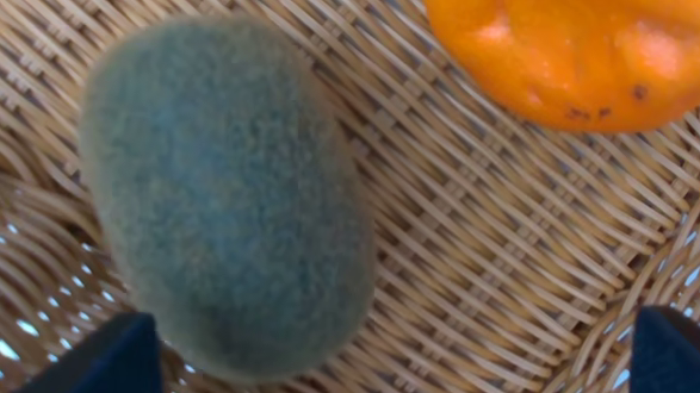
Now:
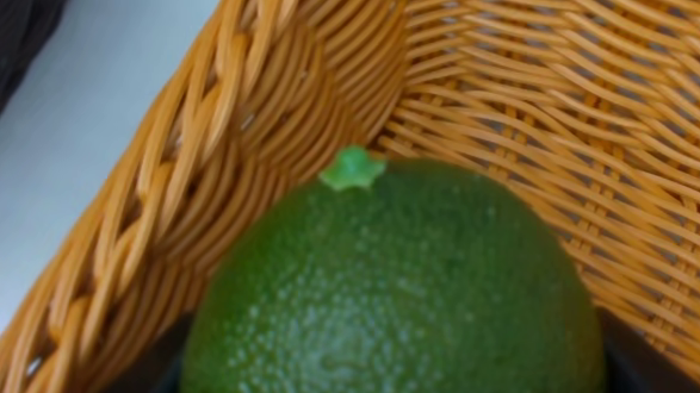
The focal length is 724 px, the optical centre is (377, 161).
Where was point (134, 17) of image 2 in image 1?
out of view
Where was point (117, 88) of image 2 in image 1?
out of view
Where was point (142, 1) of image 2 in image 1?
out of view
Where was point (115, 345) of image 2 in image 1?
on the gripper
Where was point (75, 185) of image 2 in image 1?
out of view
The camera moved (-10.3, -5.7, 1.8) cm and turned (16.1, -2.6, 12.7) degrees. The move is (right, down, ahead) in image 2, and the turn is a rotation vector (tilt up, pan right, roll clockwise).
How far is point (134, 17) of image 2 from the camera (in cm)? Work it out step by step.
Same point in image 1: out of view, so can't triangulate
Estimated depth ≈ 20.7 cm
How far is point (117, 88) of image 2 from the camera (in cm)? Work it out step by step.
Same point in image 1: out of view, so can't triangulate
Estimated depth ≈ 20.1 cm
